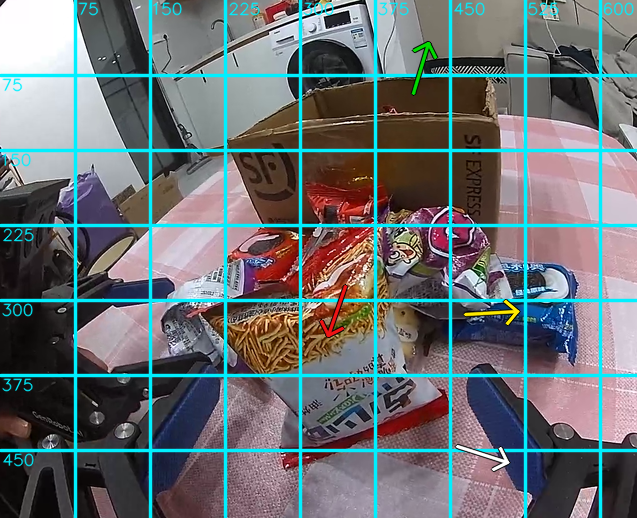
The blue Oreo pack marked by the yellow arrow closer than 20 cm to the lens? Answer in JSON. {"value": true}
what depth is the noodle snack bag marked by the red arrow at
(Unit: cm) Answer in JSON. {"value_cm": 11.8}
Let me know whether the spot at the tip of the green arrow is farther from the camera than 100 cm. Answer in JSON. {"value": true}
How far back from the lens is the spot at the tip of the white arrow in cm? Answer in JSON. {"value_cm": 6.1}
